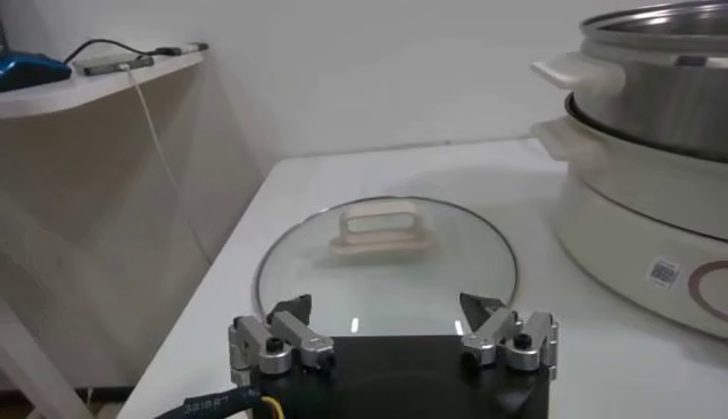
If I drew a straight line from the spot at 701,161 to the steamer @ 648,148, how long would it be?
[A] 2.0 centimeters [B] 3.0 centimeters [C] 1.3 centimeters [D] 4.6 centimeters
B
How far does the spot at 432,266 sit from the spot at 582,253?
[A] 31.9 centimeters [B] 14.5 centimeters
B
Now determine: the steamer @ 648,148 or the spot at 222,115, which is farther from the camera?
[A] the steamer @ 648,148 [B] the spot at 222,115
B
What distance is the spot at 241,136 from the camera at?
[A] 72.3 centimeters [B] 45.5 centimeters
A
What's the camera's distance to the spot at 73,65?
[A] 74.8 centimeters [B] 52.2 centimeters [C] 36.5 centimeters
B
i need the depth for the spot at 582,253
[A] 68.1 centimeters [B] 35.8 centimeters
B
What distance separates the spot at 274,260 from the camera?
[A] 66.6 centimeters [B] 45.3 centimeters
B
